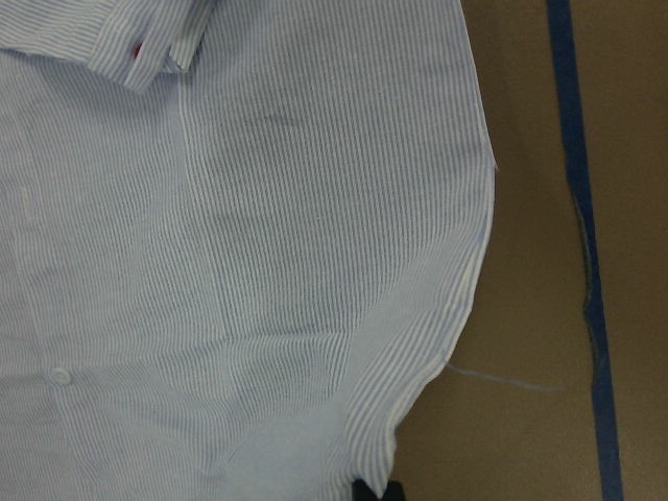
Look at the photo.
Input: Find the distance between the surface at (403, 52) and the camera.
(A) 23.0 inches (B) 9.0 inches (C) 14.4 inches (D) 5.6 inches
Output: (B)
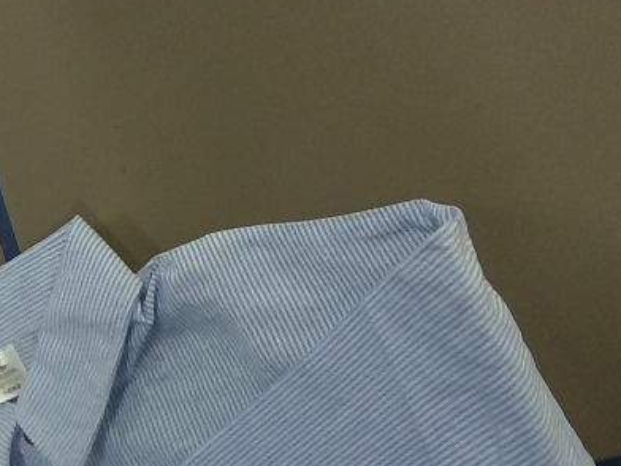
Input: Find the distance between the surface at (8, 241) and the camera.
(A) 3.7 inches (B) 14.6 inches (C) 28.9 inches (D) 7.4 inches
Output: (B)
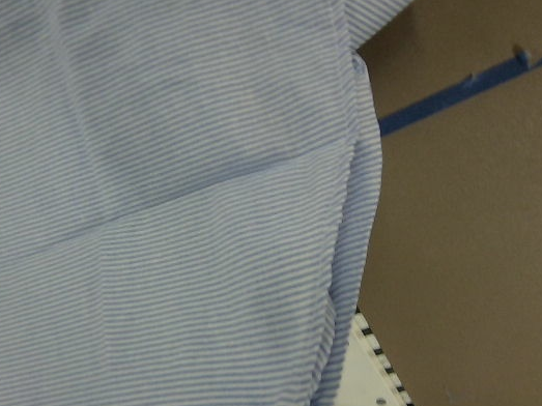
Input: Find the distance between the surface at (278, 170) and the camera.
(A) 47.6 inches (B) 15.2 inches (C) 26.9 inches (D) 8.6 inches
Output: (D)
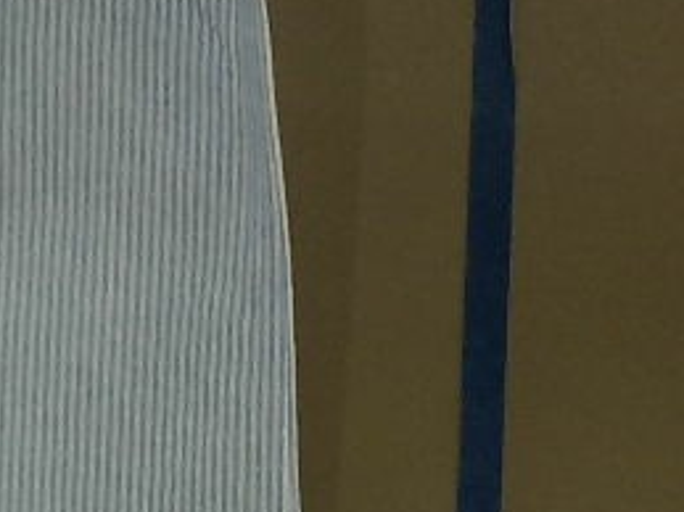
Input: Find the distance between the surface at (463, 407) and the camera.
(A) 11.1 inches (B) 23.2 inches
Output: (A)
